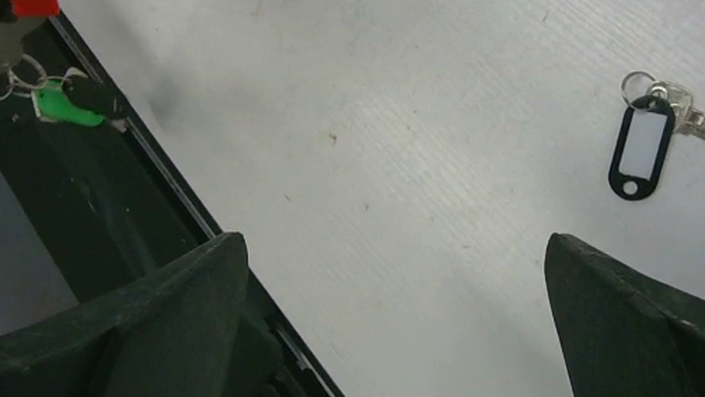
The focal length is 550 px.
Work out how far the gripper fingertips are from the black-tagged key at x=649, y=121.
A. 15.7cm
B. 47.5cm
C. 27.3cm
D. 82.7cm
A
